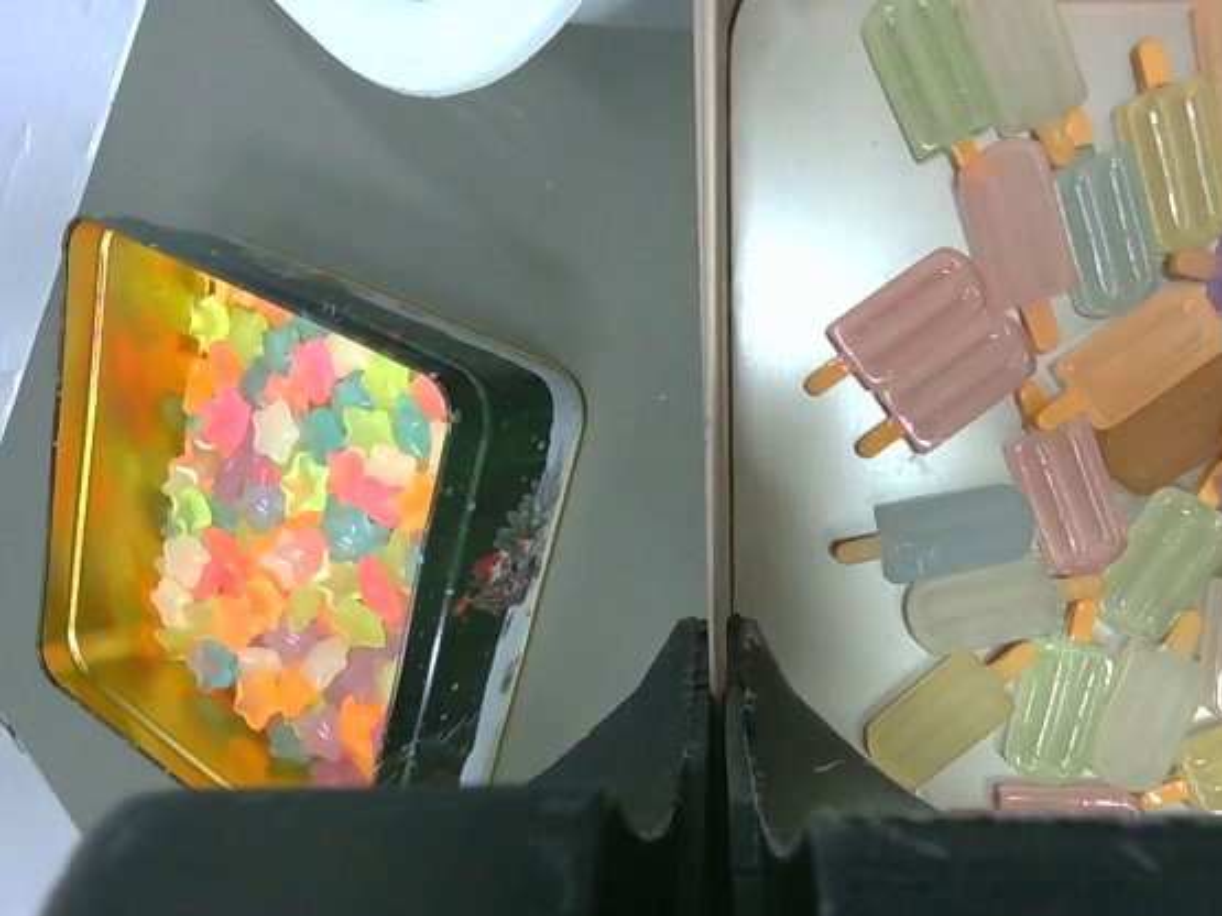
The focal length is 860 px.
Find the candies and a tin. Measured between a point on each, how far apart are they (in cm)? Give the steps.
Candies: at (1057, 441), depth: about 15.0 cm
Tin: at (485, 562), depth: about 24.0 cm
Gap in the image plane: about 12.6 cm
Depth gap = 24.0 - 15.0 = 9.0 cm
Distance = sqrt(gap in the image plane^2 + depth gap^2) = sqrt(12.6^2 + 9.0^2) = 15.5 cm
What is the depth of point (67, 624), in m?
0.32
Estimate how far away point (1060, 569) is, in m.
0.15
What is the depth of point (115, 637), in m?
0.33
